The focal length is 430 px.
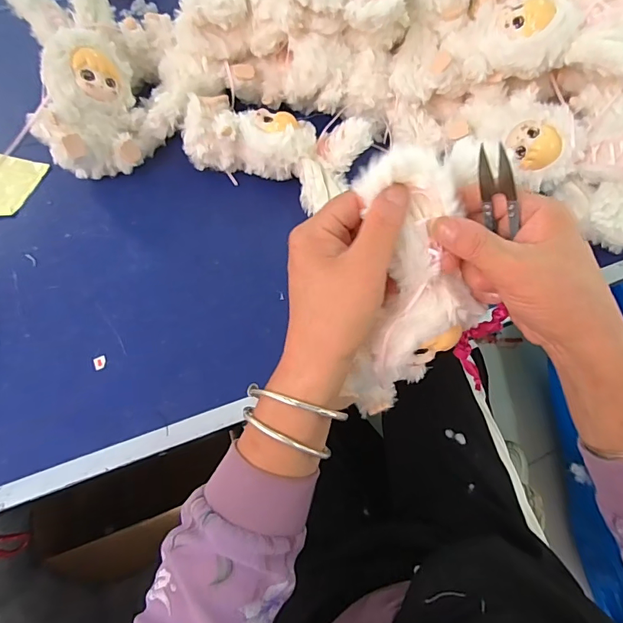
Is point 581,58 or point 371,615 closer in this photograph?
point 371,615

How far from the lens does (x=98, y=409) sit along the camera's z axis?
1.314 ft

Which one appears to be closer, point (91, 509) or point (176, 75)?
point (176, 75)

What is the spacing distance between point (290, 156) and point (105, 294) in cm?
24.6

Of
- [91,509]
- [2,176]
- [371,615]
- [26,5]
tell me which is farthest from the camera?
[91,509]

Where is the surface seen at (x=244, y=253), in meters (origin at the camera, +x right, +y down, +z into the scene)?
(-0.073, -0.064, 0.472)

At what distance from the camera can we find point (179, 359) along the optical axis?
16.55 inches

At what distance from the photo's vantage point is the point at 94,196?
51.0cm

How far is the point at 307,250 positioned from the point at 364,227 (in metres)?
0.037

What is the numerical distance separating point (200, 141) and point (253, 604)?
432mm

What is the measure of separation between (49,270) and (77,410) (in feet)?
0.535

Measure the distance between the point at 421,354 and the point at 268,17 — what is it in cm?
40.6

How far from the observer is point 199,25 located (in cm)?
49.0

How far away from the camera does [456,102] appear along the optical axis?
1.738 ft

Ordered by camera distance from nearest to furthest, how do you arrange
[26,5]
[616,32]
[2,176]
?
[616,32] → [26,5] → [2,176]

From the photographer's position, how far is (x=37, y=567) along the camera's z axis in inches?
22.74

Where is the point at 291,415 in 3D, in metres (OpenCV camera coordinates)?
(-0.012, 0.065, 0.273)

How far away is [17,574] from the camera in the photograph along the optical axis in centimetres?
53.7

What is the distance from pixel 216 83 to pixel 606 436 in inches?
20.98

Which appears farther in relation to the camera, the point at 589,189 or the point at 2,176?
the point at 2,176

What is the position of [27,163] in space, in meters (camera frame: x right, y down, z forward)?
(-0.345, -0.181, 0.524)

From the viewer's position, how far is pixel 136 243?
0.481 meters

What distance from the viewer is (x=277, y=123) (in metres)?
0.471
